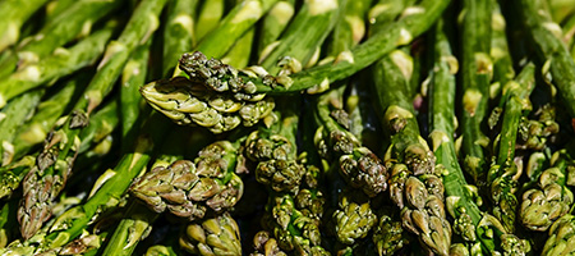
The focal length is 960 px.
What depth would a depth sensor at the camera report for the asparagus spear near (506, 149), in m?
Approx. 0.452 m
